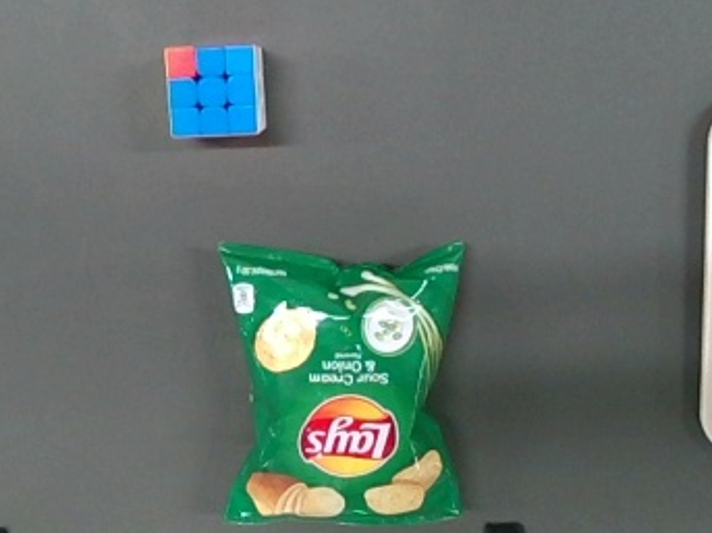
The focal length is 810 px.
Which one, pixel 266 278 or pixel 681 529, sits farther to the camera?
pixel 681 529

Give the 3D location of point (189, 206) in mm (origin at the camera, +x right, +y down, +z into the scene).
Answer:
(-116, -42, 556)

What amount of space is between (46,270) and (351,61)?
10.20 inches

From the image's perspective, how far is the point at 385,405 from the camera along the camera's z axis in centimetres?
54.1

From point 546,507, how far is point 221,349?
0.901ft

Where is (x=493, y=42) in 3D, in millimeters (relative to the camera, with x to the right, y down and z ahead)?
(90, -148, 540)

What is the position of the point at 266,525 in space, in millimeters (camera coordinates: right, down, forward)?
(-68, 198, 610)

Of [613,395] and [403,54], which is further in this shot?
[613,395]

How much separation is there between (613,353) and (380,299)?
18.4 centimetres

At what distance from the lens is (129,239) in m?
0.559

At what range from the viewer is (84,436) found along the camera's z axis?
0.587 meters

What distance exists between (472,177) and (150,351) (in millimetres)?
261

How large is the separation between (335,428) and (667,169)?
0.287m

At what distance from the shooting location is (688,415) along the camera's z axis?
0.604 meters

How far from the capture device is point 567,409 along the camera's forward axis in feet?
1.971

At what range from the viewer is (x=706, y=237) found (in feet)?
1.881

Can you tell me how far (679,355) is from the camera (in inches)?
23.36

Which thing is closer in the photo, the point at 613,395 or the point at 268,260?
the point at 268,260

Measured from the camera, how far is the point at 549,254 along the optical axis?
573 mm

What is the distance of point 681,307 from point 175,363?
0.365 m

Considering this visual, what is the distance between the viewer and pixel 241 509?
569mm
